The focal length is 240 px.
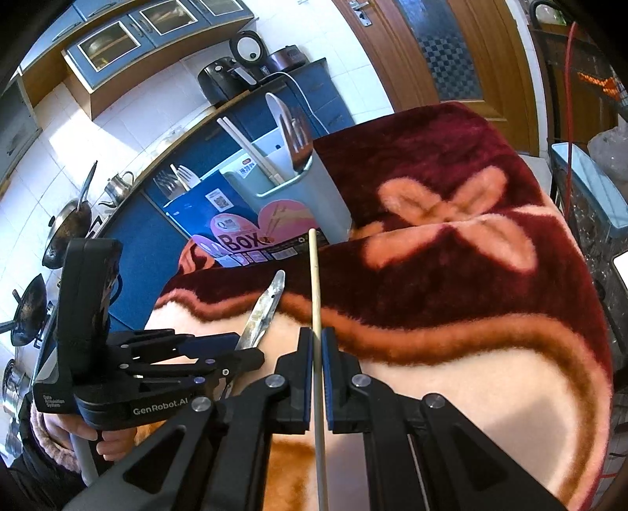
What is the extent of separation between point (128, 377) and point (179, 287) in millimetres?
285

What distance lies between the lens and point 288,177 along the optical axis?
0.771 feet

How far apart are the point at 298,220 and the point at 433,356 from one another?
15.5 centimetres

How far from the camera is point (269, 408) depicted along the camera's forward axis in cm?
6.7

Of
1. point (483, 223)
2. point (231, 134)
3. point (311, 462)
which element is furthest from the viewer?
point (231, 134)

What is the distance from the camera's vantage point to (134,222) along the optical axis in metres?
0.59

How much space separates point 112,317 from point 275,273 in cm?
70.9

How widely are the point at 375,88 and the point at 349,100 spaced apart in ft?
0.64

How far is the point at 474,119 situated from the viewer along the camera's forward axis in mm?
231

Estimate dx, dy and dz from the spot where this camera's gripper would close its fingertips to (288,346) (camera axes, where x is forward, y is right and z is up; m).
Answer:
(0.050, -0.021, -0.021)

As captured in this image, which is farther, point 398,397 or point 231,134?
point 231,134

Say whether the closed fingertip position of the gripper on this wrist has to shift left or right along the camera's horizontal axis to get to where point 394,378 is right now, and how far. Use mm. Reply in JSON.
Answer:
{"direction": "right", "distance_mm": 46}

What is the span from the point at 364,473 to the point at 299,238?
0.20 m

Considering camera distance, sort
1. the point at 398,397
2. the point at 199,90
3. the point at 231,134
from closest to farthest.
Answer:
the point at 398,397, the point at 231,134, the point at 199,90

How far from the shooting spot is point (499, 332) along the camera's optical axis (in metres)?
0.11

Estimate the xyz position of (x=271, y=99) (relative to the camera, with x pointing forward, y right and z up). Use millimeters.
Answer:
(167, -37, 150)

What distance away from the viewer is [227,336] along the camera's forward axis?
7.88 inches

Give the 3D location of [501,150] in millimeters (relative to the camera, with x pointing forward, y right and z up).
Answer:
(179, 206, 134)

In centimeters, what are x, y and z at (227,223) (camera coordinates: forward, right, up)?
(22.1, -8.6, 4.8)

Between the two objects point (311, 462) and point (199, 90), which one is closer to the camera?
point (311, 462)

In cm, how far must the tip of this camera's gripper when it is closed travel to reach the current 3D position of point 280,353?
6.3

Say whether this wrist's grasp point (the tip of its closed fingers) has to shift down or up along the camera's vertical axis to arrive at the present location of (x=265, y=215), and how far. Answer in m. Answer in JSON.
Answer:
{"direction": "up", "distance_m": 0.087}

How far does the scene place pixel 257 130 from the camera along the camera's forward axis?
2.828ft

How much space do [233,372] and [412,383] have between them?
121 millimetres

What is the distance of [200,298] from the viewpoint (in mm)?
295

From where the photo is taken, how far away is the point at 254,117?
834 millimetres
